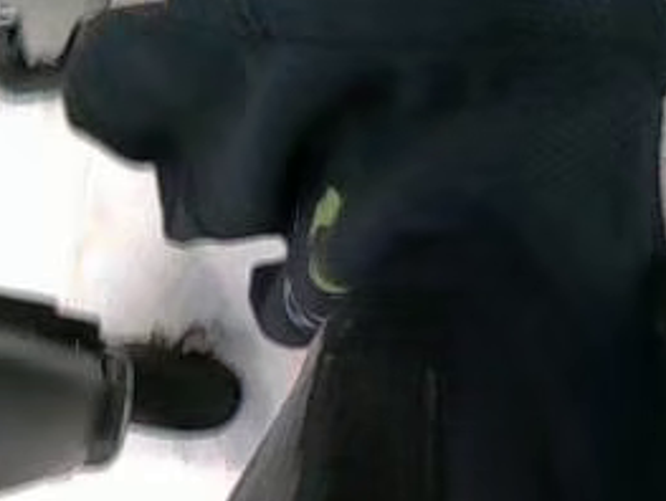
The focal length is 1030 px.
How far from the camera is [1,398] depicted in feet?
1.34

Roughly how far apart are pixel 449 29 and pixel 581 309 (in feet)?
0.10

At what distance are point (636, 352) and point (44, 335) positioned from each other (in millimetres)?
439

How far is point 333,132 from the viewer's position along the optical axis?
0.12 meters

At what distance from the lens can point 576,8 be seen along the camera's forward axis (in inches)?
3.72

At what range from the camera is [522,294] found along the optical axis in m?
0.09

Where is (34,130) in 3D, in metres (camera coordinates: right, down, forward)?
(-0.235, -0.095, 0.856)

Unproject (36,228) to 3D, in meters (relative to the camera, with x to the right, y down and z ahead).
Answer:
(-0.232, -0.016, 0.848)

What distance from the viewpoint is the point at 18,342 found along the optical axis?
1.456 feet

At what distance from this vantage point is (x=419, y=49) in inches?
3.88

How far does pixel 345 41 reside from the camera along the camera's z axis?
0.346 ft

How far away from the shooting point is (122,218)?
0.84 meters

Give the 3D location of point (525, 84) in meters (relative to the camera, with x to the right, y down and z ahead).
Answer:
(0.018, -0.015, 0.093)

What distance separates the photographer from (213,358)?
79.8 cm
